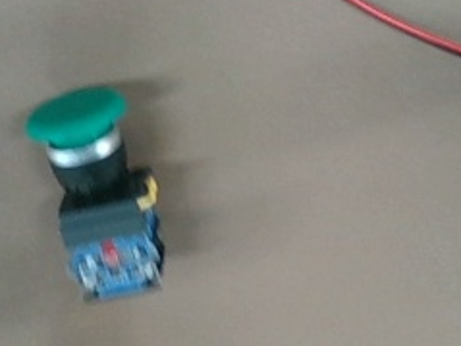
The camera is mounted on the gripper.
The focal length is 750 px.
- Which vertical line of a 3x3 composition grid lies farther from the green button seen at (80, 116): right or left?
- Right
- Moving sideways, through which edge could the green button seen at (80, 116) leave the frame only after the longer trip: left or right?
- Right
